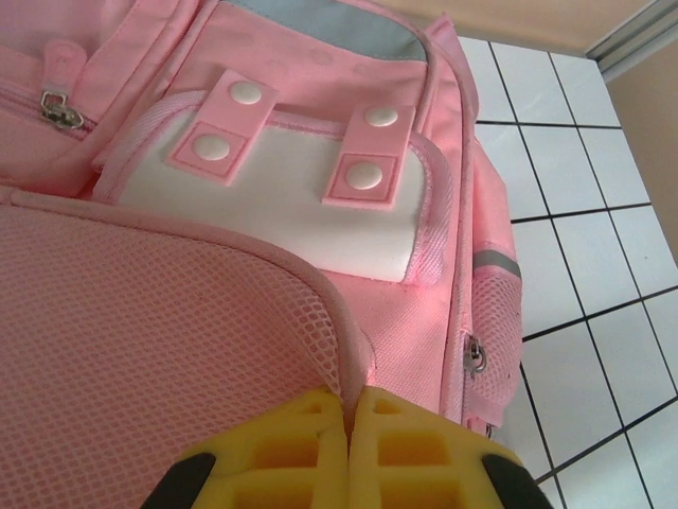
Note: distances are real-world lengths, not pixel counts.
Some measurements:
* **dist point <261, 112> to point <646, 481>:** 43.7 cm
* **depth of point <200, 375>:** 9.9 cm
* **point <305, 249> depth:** 13.8 cm
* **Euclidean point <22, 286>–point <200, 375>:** 5.3 cm
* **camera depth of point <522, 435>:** 31.5 cm
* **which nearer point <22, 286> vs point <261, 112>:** Point <22, 286>
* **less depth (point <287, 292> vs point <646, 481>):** Point <287, 292>
